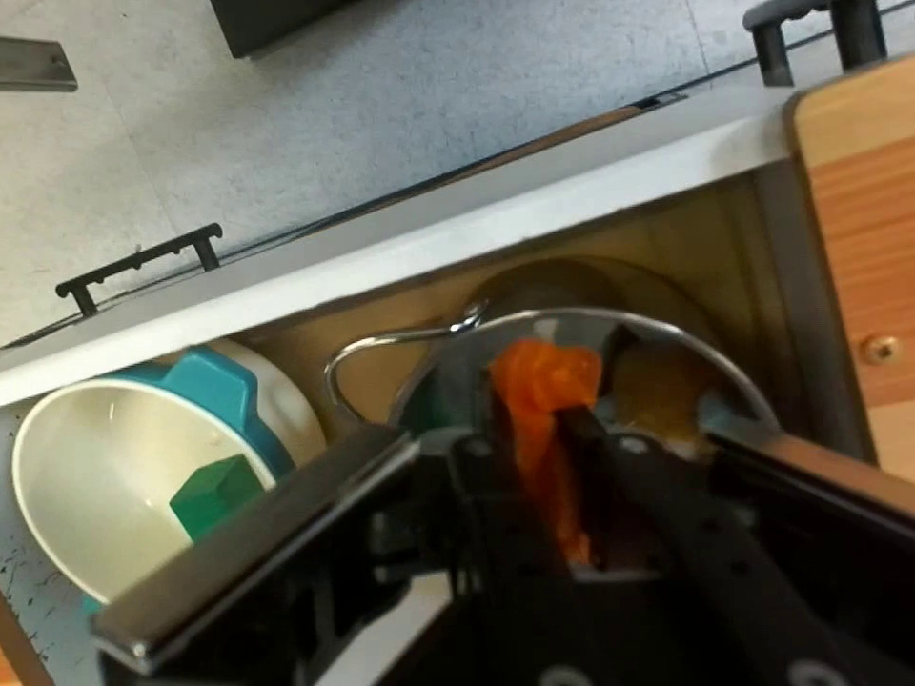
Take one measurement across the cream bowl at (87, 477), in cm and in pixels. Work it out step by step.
Actual span: about 12.9 cm
Edges: (31, 533), (269, 363)
Apparent span = sqrt((269 - 31)^2 + (533 - 363)^2) = 292 px
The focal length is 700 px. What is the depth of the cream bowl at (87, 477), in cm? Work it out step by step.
Distance = focal length * actual span / apparent span = 700 * 12.9 / 292 = 30.9 cm
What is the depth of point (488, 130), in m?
0.73
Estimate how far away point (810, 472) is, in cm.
11.3
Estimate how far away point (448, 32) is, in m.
0.71
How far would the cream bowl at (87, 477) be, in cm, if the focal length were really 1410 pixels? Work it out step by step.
Distance = focal length * actual span / apparent span = 1410 * 12.9 / 292 = 62.3 cm
